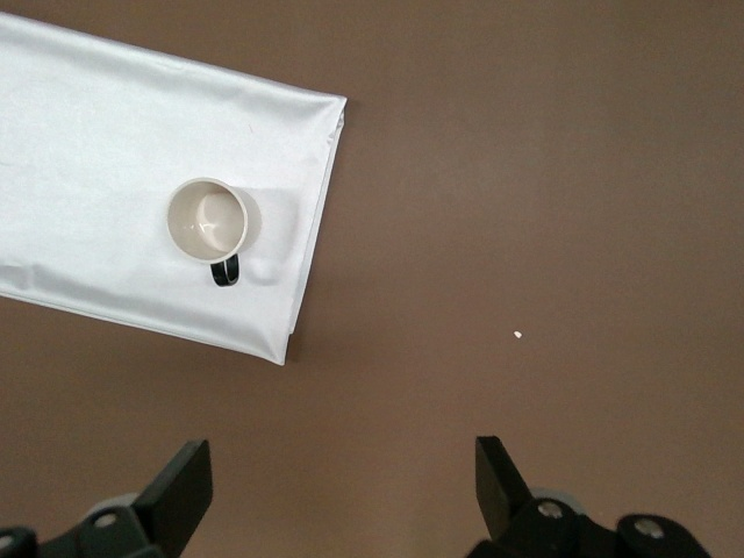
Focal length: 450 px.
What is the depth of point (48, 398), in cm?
61.2
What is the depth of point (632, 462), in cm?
62.6
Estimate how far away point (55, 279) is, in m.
0.586
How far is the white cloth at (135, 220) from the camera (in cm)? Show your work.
True size ≈ 34.7 cm
Opposite edges: (111, 319), (175, 57)
Size in pixels = √((175 - 111)² + (319 - 57)²) = 270 px
Depth = focal length × true size / size in pixels = 450 × 34.7 / 270 = 57.8 cm
